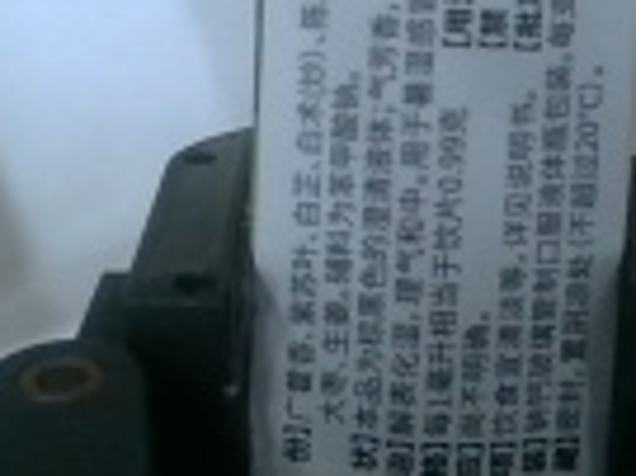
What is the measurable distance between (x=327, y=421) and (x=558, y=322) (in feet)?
0.065

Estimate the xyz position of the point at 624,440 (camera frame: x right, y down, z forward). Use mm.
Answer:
(24, 16, 83)

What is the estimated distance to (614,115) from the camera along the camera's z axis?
80mm

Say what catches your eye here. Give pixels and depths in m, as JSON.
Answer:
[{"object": "printed carton", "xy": [454, 77], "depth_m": 0.078}]

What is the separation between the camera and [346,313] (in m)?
0.081

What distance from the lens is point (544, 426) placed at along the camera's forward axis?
0.083m

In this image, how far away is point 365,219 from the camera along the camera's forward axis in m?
0.080

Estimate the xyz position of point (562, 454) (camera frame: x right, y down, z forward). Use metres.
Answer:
(0.020, 0.017, 0.084)

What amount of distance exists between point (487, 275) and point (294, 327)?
1.6 centimetres

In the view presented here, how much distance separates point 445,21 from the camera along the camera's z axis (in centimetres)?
7.8

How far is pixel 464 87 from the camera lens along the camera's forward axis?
0.258 feet

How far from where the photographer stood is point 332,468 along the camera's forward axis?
83 millimetres

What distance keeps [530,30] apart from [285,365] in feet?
0.106

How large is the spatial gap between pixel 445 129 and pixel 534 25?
10 mm

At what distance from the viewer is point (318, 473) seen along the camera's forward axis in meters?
0.084
